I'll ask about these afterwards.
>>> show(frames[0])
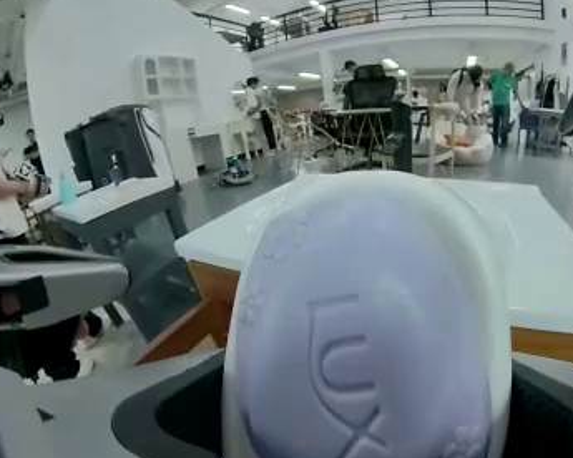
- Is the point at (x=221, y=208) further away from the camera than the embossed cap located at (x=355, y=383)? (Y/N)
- Y
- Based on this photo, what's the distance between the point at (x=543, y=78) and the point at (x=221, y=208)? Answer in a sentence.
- It's about 567 centimeters.
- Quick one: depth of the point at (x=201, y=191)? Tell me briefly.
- 307 centimeters or so.
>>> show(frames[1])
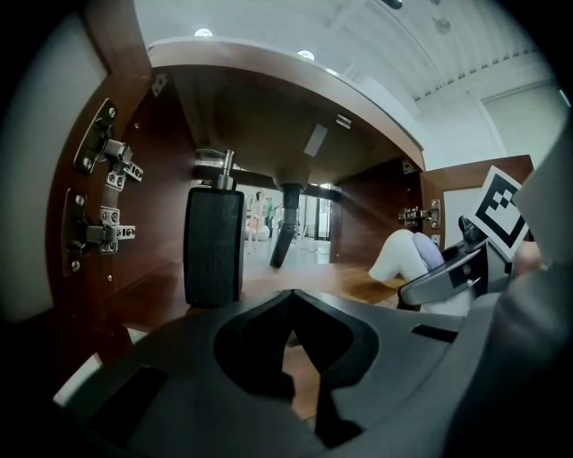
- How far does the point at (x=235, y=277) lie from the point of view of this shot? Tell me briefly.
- Roughly 13 centimeters from the viewpoint.
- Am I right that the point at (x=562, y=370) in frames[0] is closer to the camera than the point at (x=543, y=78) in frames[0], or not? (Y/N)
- Y
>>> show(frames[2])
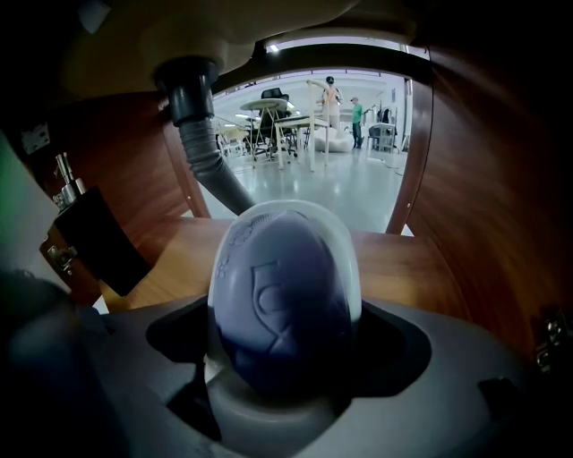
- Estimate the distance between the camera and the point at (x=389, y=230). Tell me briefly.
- Maybe 27 centimeters.
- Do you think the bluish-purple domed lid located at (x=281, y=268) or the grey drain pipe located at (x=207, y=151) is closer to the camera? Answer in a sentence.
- The bluish-purple domed lid is the nearer one.
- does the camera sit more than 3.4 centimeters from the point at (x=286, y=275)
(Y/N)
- Y
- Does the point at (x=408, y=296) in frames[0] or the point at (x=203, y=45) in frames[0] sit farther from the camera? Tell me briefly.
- Looks like the point at (x=203, y=45) in frames[0].
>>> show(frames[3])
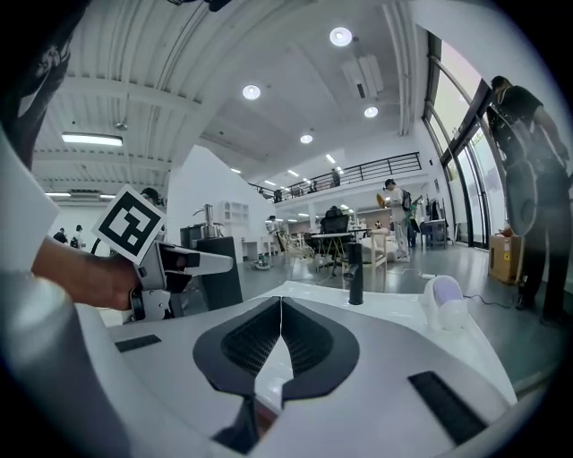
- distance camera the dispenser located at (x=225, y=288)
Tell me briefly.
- Depth: 22 centimeters.
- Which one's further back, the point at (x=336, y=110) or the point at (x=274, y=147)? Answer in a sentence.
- The point at (x=274, y=147) is more distant.
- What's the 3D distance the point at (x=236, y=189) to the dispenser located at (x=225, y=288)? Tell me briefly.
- About 450 centimeters, straight-line.
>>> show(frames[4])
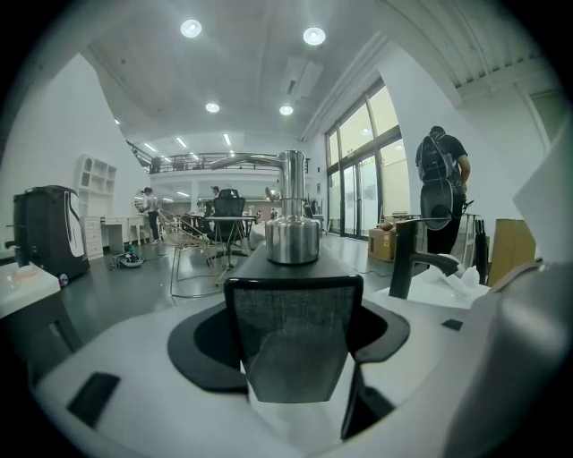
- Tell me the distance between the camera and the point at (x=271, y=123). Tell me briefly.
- Approximately 458 centimeters.
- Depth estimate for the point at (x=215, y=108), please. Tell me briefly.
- Looks like 351 centimeters.
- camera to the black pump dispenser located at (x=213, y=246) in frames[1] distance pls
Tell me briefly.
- About 13 centimeters.
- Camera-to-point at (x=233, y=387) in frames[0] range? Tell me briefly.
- Roughly 8 centimeters.
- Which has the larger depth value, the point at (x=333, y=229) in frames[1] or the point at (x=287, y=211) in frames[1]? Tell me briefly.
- The point at (x=333, y=229) in frames[1], I'd say.
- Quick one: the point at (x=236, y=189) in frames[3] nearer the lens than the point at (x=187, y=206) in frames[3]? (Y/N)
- N
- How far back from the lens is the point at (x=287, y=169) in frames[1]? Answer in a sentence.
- The depth is 28 centimeters.
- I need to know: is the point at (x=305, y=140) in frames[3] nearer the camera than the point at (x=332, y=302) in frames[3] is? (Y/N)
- N
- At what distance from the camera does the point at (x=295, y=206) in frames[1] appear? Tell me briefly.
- Maybe 30 centimeters.
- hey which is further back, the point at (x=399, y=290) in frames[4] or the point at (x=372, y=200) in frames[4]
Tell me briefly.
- The point at (x=372, y=200) in frames[4].
